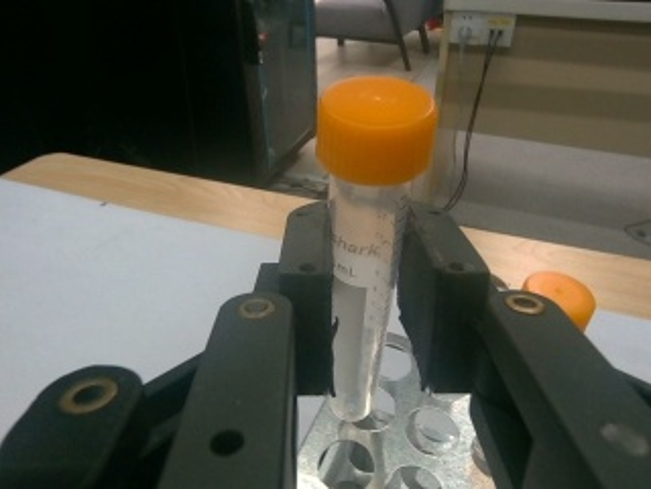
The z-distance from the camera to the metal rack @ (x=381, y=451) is 15 centimetres.
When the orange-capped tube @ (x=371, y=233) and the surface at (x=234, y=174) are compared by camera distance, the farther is the surface at (x=234, y=174).
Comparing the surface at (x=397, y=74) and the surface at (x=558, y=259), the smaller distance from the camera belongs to the surface at (x=558, y=259).
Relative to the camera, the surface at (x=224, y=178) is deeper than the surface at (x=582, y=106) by 35 centimetres.
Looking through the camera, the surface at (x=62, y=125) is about 128 centimetres away.
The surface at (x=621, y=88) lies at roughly 116 centimetres from the camera.
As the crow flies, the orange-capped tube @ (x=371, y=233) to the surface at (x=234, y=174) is 155 centimetres.
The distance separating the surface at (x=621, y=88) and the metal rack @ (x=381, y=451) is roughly 136 centimetres.
